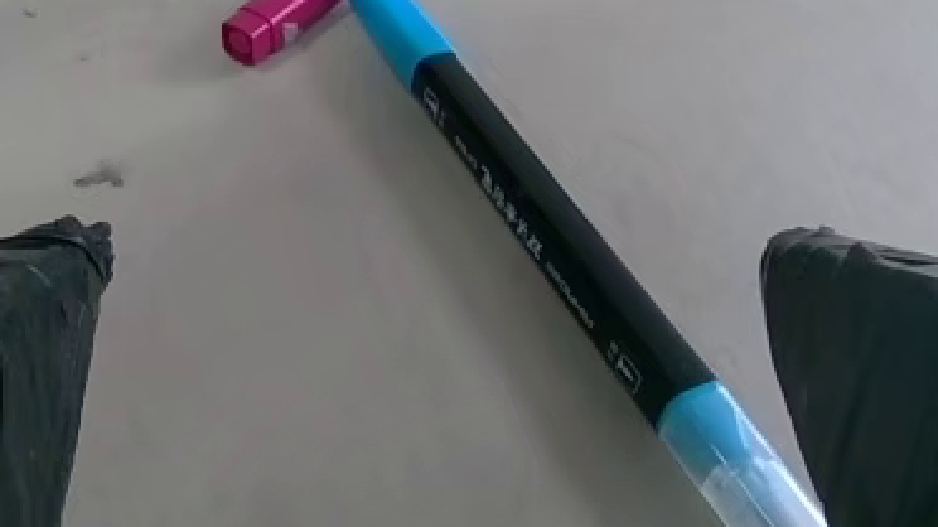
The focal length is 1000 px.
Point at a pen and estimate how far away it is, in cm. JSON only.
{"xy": [750, 487], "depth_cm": 12.7}
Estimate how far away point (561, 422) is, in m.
0.141
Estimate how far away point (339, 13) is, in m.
0.209
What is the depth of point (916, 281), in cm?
7.7
